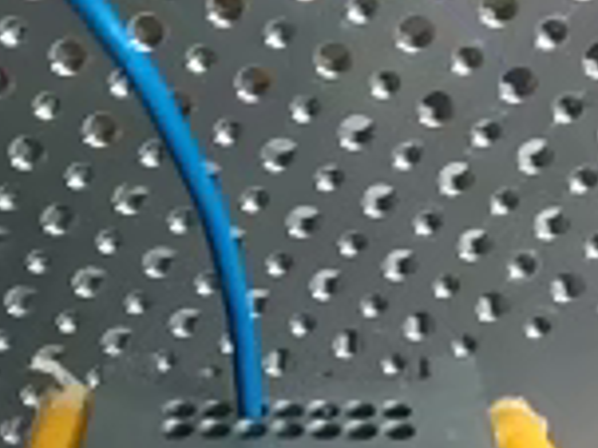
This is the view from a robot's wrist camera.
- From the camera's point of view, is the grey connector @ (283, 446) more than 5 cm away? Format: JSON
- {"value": true}
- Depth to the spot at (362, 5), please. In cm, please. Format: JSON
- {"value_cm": 28.2}
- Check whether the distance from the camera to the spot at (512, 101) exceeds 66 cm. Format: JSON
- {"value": false}
